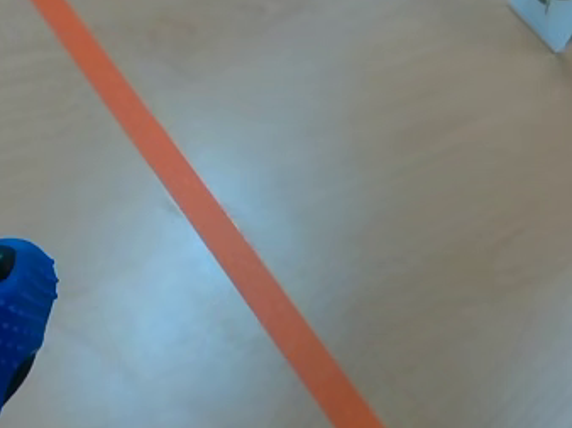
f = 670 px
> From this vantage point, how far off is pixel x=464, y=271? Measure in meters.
0.354 meters
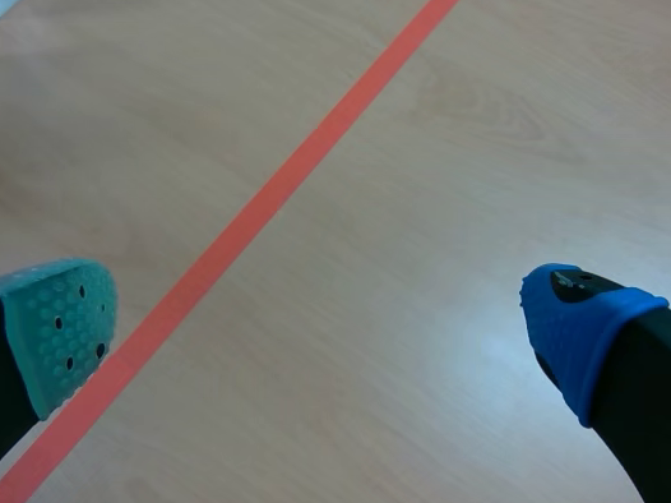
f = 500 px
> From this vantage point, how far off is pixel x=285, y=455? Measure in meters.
0.276 meters
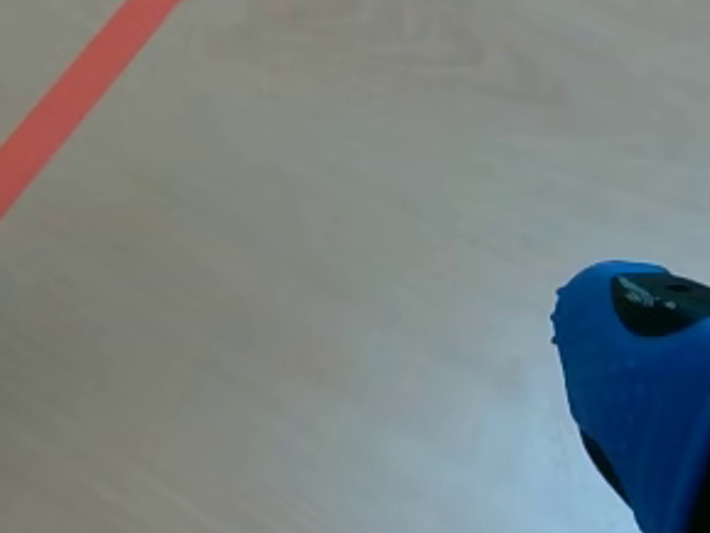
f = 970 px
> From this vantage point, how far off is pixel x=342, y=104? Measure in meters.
0.373 meters
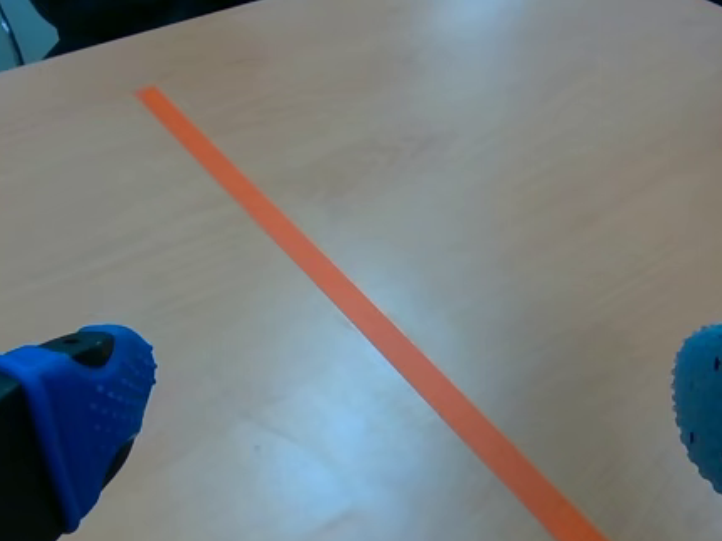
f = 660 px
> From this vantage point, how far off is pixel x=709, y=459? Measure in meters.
0.095 meters
